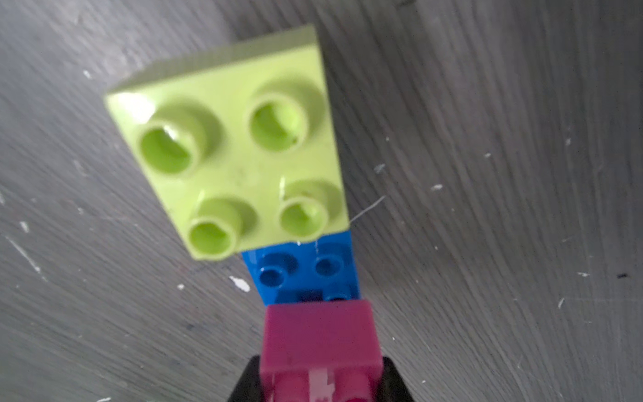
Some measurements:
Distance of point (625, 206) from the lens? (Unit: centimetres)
Somewhere near 11.1 centimetres.
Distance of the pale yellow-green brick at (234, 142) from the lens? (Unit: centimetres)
Somewhere near 4.9 centimetres.
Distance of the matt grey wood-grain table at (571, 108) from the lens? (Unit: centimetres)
Somewhere near 8.9 centimetres.
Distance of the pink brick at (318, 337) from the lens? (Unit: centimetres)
Somewhere near 8.7 centimetres.
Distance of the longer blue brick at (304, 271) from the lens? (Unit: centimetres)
Somewhere near 8.9 centimetres.
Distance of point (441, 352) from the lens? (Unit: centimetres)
Somewhere near 15.7 centimetres.
